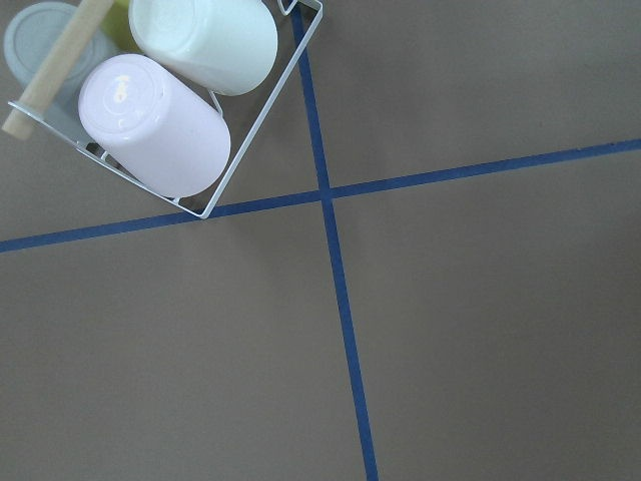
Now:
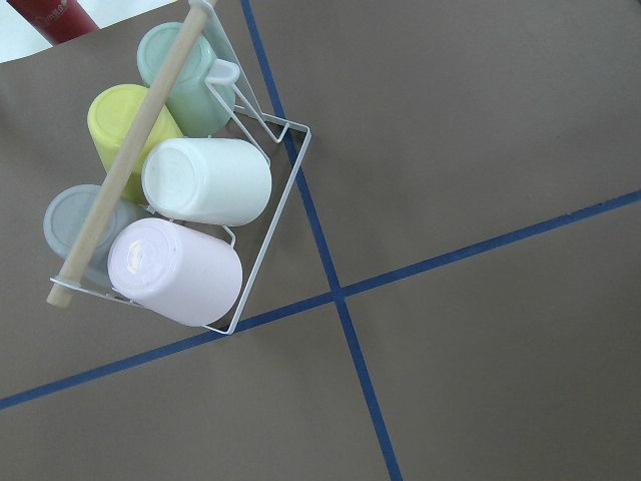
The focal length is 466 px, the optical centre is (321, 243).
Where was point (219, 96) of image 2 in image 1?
out of view
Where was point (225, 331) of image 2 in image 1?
[200, 214]
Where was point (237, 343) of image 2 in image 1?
[211, 229]
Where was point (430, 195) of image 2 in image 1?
[440, 105]
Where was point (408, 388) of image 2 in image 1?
[383, 299]
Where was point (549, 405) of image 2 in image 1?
[519, 335]
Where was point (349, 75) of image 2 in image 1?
out of view
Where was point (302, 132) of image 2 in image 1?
[313, 10]
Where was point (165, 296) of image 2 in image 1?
[144, 148]
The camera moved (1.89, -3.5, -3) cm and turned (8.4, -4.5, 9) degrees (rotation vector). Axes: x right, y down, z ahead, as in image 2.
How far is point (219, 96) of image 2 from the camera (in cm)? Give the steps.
Same point in image 1: out of view, so can't triangulate
Estimated depth ≈ 36.8 cm
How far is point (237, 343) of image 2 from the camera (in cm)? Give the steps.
Same point in image 1: (211, 229)
Lens distortion: small
Corrected for the turn = (211, 229) rotated by (-8.4, 4.5, -9) degrees = (253, 312)
Disparity in y = 312 - 343 = -31 px
Pixels from centre = 312 - 243 = 69 px
Depth = (focal length × move down - pixels from centre × move ahead) / disparity = (466 × (-3.5) - 69 × (-3)) / (-31) = (-1631 - (-207)) / (-31) = -1424 / (-31) = 45.9 cm
